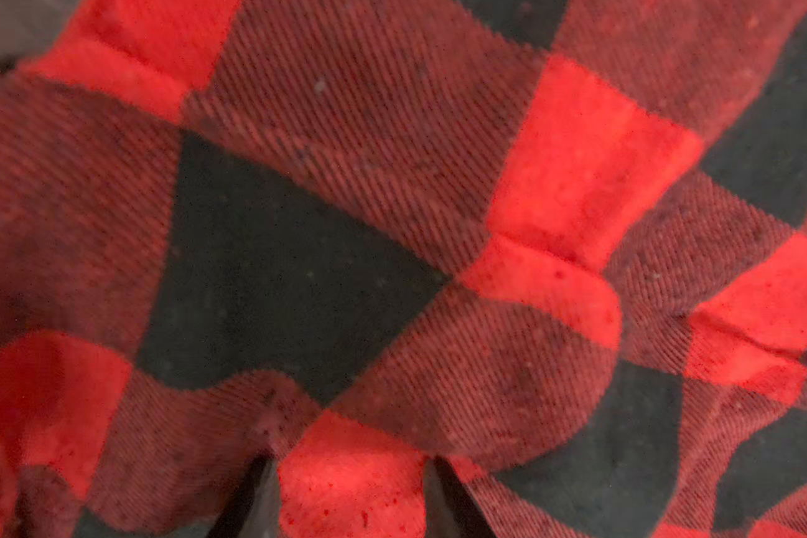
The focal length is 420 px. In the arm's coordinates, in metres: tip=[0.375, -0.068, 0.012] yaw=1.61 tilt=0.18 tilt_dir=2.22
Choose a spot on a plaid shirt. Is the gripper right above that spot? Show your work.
Plaid shirt: at (475, 167)
Spot straight below the gripper: (345, 473)
Error right in the picture ~ 0.024 m
Error up in the picture ~ 0.066 m
Picture right, in the arm's axes = (cos(yaw), sin(yaw)) = (cos(1.61), sin(1.61)) = (-0.039, 0.999)
Picture up, in the arm's axes = (-sin(yaw), cos(yaw)) = (-0.999, -0.039)
Move = error right * picture right + error up * picture up = 0.024 * (-0.039, 0.999) + 0.066 * (-0.999, -0.039) = (-0.067, 0.021) m
New position = tip + move = (0.375, -0.068) + (-0.067, 0.021) = (0.308, -0.047) m
Length of the move = sqrt((-0.067)**2 + 0.021**2) = 0.070 m
Lined up (within 0.02 m)? 0.070 >= 0.02, so no
